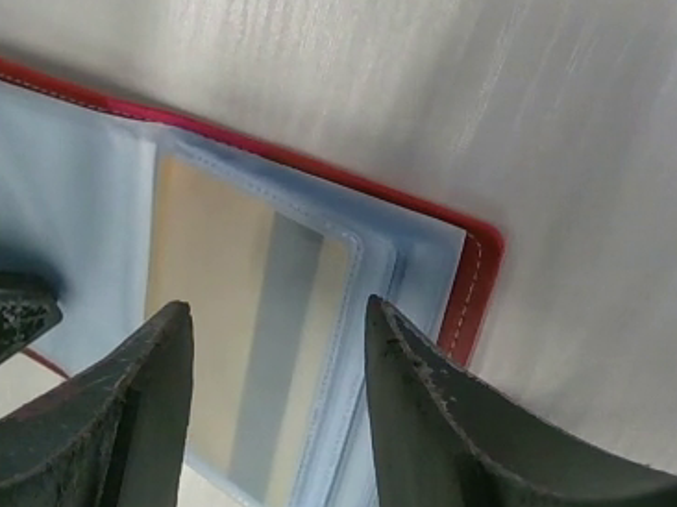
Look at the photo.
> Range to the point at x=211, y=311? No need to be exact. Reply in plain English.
The estimated depth of the point at x=211, y=311 from the camera is 7 in.
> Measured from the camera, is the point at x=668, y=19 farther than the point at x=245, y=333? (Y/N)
N
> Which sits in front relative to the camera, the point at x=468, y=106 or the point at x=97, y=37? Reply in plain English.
Comparing the point at x=468, y=106 and the point at x=97, y=37, the smaller distance from the camera belongs to the point at x=468, y=106.
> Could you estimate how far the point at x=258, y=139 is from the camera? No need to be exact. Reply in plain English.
The camera depth at the point at x=258, y=139 is 7 in.
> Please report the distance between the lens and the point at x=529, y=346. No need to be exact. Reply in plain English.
Measured from the camera, the point at x=529, y=346 is 6 in away.
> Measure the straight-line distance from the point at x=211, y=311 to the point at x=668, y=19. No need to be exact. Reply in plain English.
Measured point to point, the point at x=211, y=311 and the point at x=668, y=19 are 5 in apart.
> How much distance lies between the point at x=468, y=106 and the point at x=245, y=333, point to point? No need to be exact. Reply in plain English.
distance from the point at x=468, y=106 to the point at x=245, y=333 is roughly 3 in
